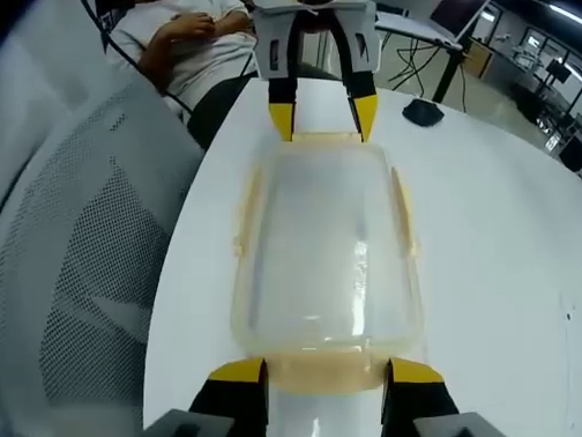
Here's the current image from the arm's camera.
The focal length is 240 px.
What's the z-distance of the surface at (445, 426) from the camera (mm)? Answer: 38
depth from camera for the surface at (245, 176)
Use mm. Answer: 299
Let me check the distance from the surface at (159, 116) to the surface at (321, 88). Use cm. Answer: 30.9
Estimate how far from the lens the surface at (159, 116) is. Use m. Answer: 0.274
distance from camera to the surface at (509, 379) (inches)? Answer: 5.7
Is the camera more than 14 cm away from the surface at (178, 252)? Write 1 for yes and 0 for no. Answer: 1
